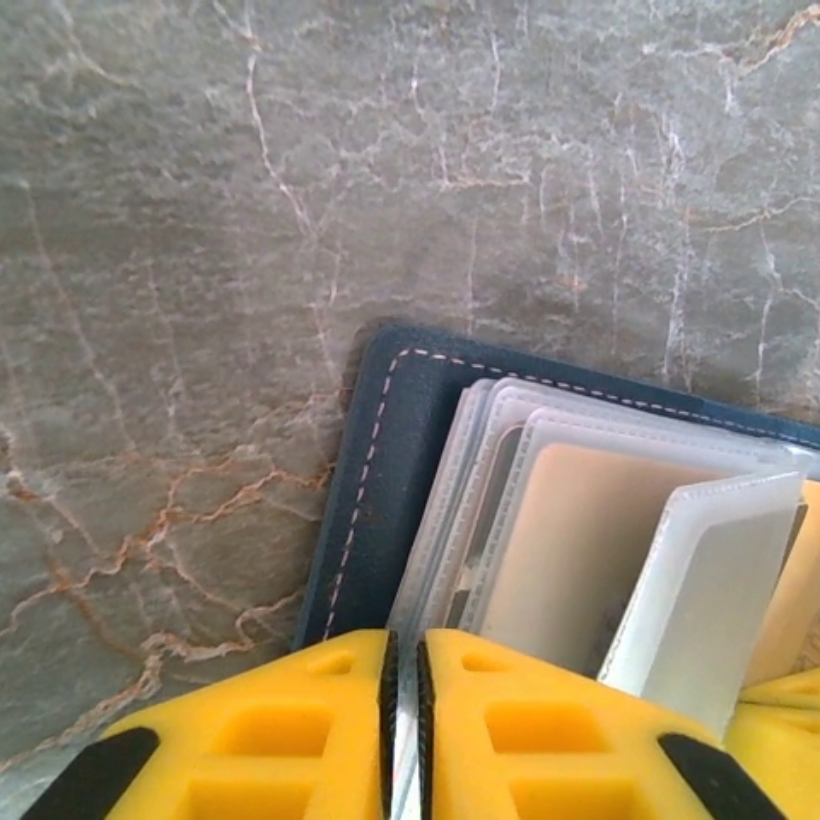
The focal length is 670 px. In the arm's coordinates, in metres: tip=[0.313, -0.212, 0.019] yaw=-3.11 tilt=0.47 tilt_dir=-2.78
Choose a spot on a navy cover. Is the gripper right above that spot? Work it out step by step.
Navy cover: at (368, 479)
Where the gripper would land: (402, 657)
Gap right in the image ≈ -0.003 m
Gap up in the image ≈ 0.026 m
Image right, in the arm's axes = (cos(yaw), sin(yaw)) = (cos(-3.11), sin(-3.11)) = (-1.000, -0.032)
Image up, in the arm's axes = (-sin(yaw), cos(yaw)) = (0.032, -1.000)
Move = gap right × image right + gap up × image up = -0.003 × (-1.000, -0.032) + 0.026 × (0.032, -1.000) = (0.004, -0.026) m
Goal = tip + move = (0.313, -0.212) + (0.004, -0.026) = (0.317, -0.238) m
Distance to move = √(0.004² + (-0.026)²) = 0.026 m
Lined up (within 0.02 m)? 0.026 ≥ 0.02, so no
